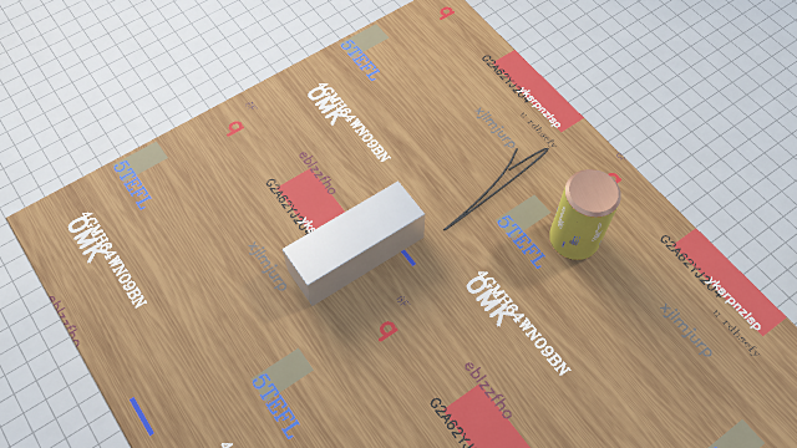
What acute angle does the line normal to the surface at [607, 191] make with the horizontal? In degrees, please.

90 degrees.

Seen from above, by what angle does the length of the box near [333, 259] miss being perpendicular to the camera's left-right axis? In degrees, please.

56 degrees.

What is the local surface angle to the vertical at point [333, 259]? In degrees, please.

89 degrees.

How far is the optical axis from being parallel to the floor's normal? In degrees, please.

29 degrees.

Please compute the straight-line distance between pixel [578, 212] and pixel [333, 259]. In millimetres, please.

297 mm.

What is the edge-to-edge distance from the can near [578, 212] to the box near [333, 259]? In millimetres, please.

165 mm.

